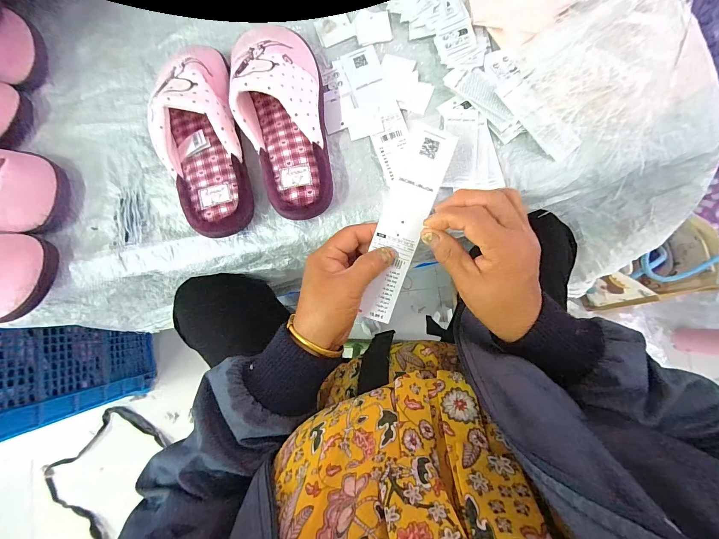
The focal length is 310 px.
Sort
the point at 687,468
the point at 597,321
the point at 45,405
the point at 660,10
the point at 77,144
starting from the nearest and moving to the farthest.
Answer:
the point at 687,468
the point at 597,321
the point at 660,10
the point at 77,144
the point at 45,405

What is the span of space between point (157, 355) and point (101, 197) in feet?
2.188

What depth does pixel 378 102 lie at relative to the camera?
0.378 meters

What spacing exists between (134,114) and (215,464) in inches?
16.90

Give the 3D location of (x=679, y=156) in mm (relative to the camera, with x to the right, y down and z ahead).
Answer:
(362, -128, 355)

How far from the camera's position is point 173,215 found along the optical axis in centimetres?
38.6

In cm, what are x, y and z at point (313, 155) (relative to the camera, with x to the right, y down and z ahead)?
(-5.1, -12.8, 35.1)

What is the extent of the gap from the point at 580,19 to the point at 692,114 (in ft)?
0.532

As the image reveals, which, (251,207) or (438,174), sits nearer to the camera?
(438,174)

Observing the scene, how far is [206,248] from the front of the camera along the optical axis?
1.226 ft

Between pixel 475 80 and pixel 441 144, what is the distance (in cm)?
14.2

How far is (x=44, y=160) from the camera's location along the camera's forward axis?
1.269 ft

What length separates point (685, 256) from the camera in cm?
67.1

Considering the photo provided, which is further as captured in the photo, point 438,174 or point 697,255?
point 697,255

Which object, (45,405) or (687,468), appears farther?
(45,405)

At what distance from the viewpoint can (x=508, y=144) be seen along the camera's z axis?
364 mm

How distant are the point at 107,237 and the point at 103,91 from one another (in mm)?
203

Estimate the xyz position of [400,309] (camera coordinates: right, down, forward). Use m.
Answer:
(0.115, 0.112, 0.879)

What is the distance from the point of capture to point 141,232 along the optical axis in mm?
380

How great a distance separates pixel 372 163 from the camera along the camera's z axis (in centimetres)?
37.3

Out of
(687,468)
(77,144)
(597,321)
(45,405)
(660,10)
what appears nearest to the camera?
(687,468)

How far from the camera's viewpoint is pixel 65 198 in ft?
1.269

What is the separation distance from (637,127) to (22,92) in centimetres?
73.8
